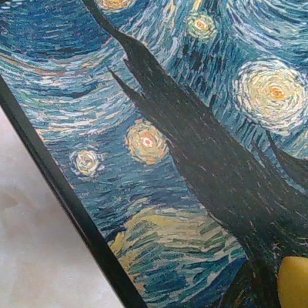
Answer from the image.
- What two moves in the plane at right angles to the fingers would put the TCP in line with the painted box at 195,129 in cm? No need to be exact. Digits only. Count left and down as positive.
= (-2, -3)
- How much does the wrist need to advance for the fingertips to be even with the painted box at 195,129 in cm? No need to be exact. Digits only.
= 4
